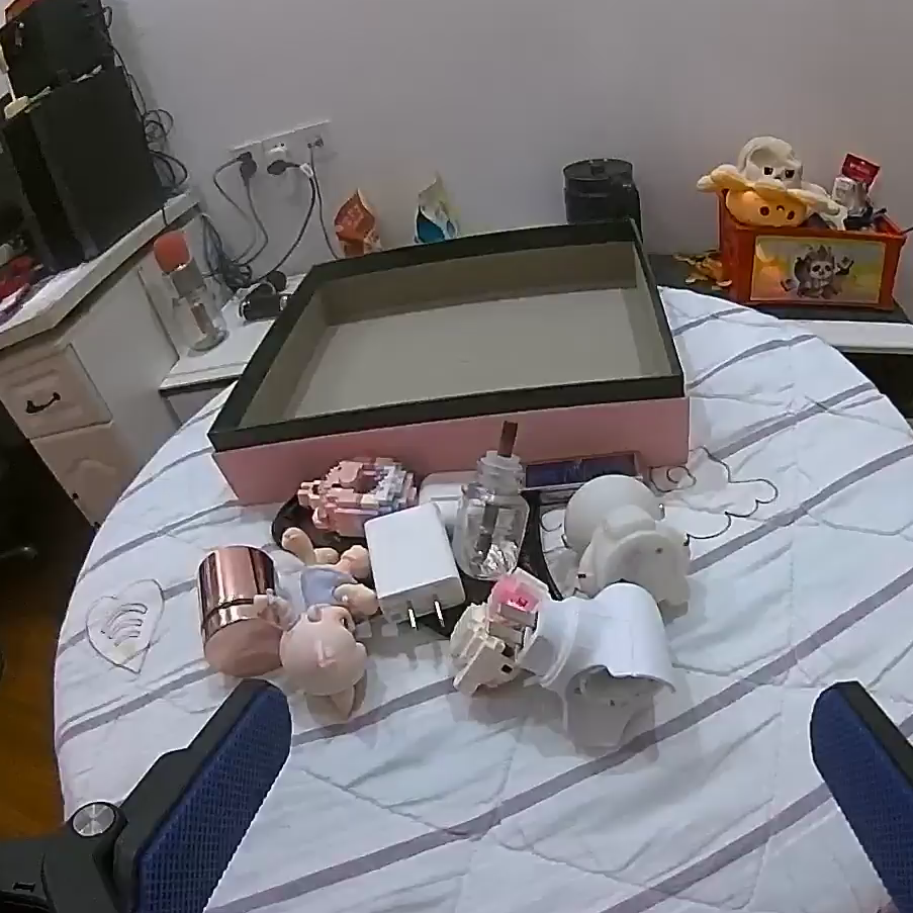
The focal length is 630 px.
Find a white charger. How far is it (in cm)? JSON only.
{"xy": [415, 568], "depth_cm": 28.6}
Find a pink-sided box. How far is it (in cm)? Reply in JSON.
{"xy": [408, 354], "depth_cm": 46.5}
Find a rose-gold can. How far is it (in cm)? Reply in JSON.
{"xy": [241, 646], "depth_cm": 27.3}
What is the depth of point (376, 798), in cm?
23.7
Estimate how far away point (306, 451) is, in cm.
34.4
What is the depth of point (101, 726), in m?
0.267
